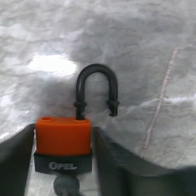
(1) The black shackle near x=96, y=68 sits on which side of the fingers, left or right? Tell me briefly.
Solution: Going by the photo, right.
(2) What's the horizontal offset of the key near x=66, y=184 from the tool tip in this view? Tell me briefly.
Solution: It comes to 0.1cm right.
